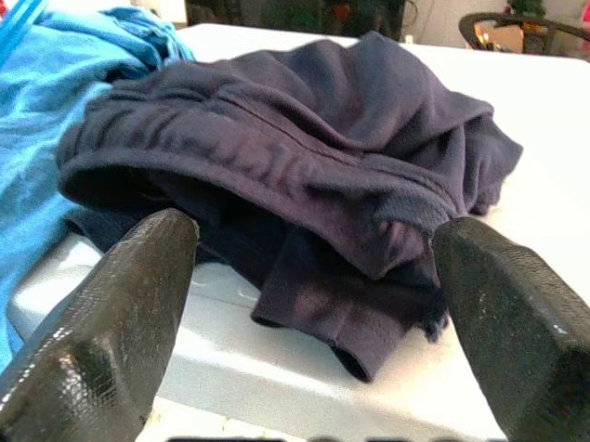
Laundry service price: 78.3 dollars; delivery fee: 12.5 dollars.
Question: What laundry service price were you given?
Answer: 78.3 dollars

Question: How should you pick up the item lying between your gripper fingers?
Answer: Pinch a fold of fabric gently

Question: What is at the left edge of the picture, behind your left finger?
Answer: A crumpled blue cloth

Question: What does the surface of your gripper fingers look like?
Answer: They are black with a rough, fine-textured surface.

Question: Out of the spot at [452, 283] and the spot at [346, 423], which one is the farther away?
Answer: The spot at [346, 423]

